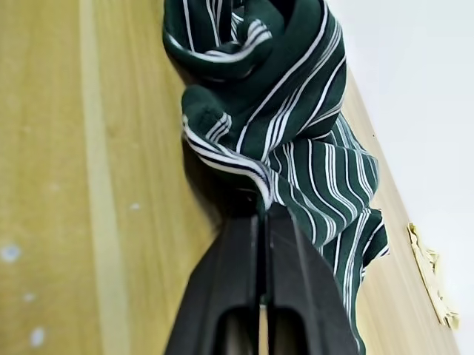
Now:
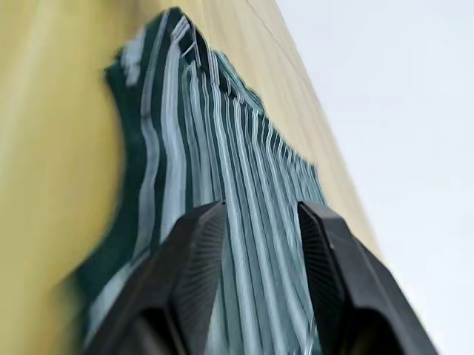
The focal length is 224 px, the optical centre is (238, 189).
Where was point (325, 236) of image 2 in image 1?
on the gripper
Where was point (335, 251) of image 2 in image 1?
on the gripper
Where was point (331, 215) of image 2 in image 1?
on the gripper
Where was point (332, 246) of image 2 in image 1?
on the gripper
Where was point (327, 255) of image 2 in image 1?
on the gripper
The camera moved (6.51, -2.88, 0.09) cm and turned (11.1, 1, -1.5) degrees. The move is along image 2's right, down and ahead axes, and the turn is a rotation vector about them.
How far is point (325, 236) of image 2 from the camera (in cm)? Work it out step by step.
Match in image 1: it moves with the camera, so can't triangulate
Depth by eye ≈ 6.6 cm
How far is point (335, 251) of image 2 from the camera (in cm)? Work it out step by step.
Match in image 1: it moves with the camera, so can't triangulate
Depth by eye ≈ 6.2 cm
